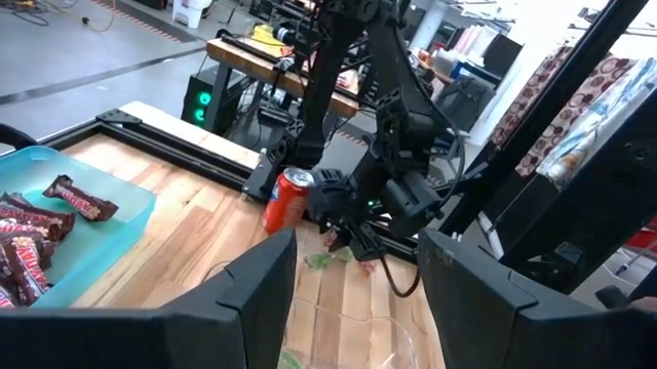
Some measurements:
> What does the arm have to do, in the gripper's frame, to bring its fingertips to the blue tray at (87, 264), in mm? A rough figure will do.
To get to the blue tray at (87, 264): 283 mm to the left, 152 mm down and 219 mm forward.
